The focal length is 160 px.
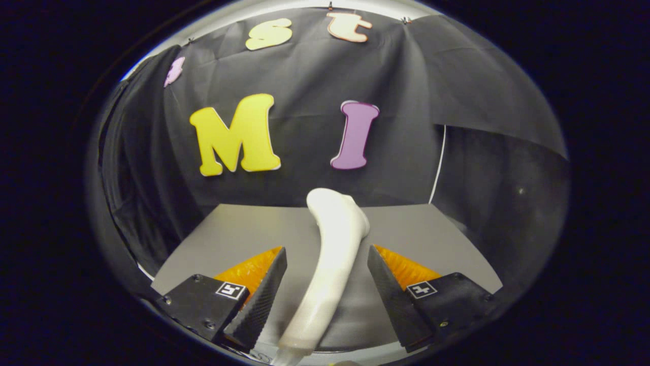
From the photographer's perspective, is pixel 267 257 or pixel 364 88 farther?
pixel 364 88

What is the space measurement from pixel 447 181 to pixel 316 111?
59.6cm

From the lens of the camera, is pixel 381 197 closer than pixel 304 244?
No

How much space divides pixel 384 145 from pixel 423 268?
1.830 feet

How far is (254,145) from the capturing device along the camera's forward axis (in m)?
0.522

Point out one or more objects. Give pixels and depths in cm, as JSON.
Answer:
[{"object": "black cloth wall", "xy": [304, 101], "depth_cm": 47.9}]

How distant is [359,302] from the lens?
132mm

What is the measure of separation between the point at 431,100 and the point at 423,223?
20.95 inches

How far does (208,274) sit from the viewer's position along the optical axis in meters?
0.146

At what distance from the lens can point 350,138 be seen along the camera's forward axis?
0.560m

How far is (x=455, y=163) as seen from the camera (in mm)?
487

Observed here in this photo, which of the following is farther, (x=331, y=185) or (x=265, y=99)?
(x=331, y=185)

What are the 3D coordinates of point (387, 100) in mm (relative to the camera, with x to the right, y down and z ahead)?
(212, -356, 494)

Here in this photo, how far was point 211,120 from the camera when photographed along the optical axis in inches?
17.52

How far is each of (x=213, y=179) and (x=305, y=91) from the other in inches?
21.61

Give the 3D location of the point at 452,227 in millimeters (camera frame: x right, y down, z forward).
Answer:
(238, 94, 240)

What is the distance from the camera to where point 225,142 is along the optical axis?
0.499 metres

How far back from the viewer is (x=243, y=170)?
569mm
